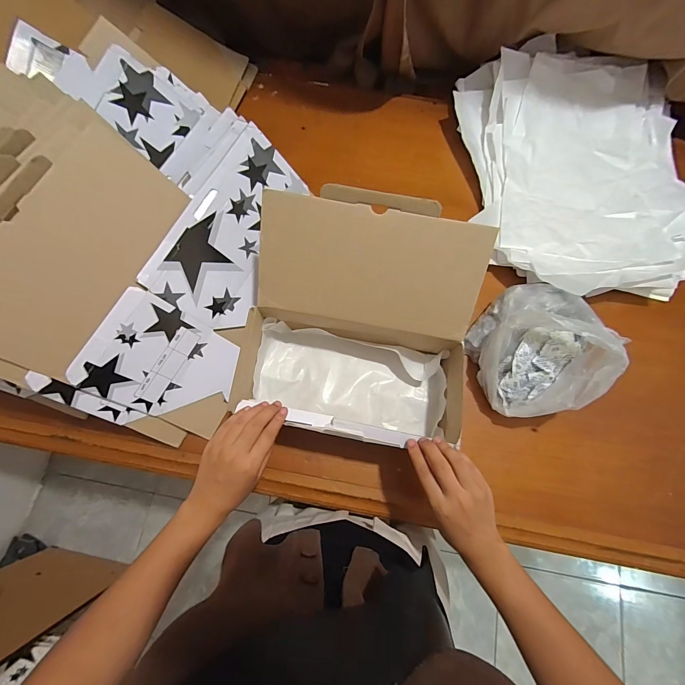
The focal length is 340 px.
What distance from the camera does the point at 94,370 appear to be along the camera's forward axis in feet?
1.356

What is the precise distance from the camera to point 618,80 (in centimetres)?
60.8

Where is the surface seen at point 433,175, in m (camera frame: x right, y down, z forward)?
(0.172, -0.316, 0.634)

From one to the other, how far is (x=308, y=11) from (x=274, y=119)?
293 millimetres

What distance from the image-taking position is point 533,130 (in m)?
0.599

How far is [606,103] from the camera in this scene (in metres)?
0.611

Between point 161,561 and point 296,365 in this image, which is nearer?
point 161,561

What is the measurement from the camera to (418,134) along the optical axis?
656 millimetres

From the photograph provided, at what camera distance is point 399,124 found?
2.174ft

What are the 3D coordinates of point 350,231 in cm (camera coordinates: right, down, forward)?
(1.0, -13.6, 41.2)

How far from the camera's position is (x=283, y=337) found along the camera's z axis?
0.543 meters

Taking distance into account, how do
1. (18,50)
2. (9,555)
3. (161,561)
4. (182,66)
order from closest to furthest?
(161,561)
(18,50)
(182,66)
(9,555)

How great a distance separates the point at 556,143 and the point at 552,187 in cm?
8.8

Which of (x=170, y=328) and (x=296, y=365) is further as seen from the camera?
(x=296, y=365)

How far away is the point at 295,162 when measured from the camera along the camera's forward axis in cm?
62.7

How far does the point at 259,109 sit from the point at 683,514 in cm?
97.1

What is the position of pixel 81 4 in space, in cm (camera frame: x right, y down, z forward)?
(-43.7, -56.5, 56.2)

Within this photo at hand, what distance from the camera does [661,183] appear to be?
0.578 m

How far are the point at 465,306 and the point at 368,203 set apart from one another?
17.4cm

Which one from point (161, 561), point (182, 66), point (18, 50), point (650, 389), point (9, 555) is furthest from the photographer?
point (9, 555)

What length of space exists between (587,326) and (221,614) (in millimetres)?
469

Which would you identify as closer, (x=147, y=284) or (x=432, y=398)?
(x=147, y=284)

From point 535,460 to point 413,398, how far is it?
0.204 meters
